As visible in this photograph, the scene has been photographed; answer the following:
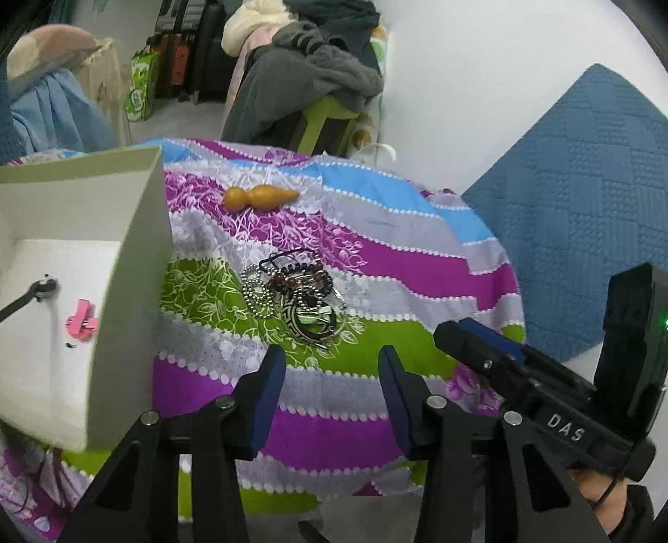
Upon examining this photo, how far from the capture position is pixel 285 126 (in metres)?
0.665

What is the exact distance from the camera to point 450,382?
0.871ft

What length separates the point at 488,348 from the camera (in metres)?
0.125

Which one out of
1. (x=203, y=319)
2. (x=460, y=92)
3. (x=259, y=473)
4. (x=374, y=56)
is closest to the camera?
(x=259, y=473)

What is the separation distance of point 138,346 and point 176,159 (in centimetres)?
28.7

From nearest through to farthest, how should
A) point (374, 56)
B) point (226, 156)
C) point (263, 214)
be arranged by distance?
1. point (263, 214)
2. point (226, 156)
3. point (374, 56)

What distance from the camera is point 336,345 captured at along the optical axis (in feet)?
0.773

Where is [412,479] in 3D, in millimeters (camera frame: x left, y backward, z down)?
(-78, -191, 202)

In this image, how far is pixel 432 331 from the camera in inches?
11.77

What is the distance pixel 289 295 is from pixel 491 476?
204mm

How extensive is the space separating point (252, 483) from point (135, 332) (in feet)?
0.426

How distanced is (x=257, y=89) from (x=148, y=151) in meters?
0.620

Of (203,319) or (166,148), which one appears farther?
(166,148)

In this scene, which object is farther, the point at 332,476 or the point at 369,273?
the point at 369,273

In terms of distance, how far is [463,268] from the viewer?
337 millimetres

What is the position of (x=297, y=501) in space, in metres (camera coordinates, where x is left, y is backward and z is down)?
(0.028, -0.144, 0.175)

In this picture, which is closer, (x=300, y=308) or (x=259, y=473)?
(x=259, y=473)

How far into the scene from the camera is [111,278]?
0.280 feet

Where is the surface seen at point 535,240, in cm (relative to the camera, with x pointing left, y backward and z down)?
(-31.6, -32.6, -5.3)

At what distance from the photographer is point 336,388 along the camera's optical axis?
0.210 m

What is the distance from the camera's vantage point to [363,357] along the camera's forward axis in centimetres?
23.9

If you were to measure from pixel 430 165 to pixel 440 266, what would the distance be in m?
0.395

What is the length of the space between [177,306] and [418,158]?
675 mm
